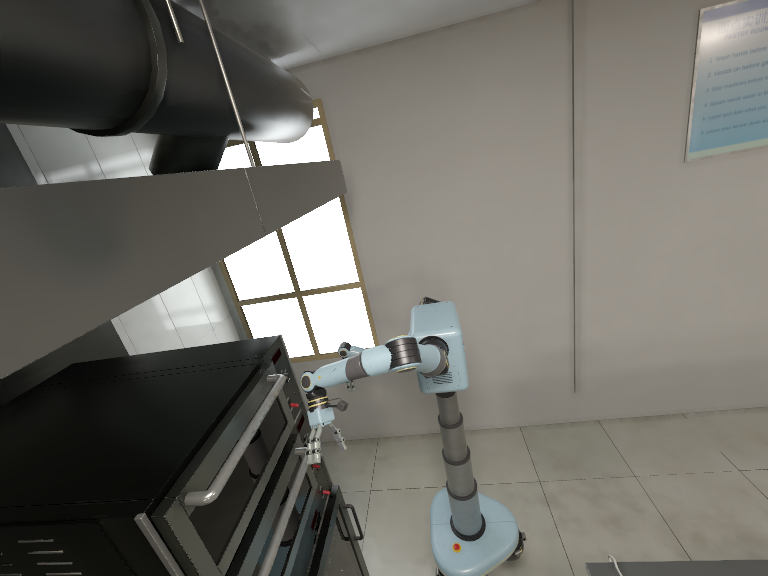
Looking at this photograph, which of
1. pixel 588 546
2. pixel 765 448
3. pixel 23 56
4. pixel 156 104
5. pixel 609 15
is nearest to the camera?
pixel 23 56

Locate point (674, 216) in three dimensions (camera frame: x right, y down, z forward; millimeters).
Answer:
(1802, -444, 2111)

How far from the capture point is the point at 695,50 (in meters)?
1.798

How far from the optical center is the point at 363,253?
2394mm

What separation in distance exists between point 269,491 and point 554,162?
7.246 feet

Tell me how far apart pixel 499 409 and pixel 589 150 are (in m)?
1.975

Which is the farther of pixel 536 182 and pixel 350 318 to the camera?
pixel 350 318

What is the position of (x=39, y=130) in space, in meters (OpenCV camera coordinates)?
(-1.544, -0.706, 1.525)

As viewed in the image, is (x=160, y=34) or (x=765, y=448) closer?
(x=160, y=34)

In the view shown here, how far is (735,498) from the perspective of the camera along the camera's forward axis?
6.583ft

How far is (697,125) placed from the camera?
191.4 cm

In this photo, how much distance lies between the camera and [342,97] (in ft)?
6.716

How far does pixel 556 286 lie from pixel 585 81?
1.229 meters

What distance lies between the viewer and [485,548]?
1.790 metres

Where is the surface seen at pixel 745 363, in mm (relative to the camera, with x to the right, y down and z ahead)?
(2570, 537, 2419)

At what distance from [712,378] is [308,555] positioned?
2967 mm

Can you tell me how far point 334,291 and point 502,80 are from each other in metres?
1.695

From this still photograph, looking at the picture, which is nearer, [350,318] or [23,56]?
[23,56]

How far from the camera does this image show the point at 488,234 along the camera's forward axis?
2262mm

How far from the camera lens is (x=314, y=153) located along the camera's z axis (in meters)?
2.199

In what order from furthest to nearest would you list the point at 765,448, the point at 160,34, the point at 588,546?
the point at 765,448, the point at 588,546, the point at 160,34

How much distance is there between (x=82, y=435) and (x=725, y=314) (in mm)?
3432

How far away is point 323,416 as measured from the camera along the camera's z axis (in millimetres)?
1028
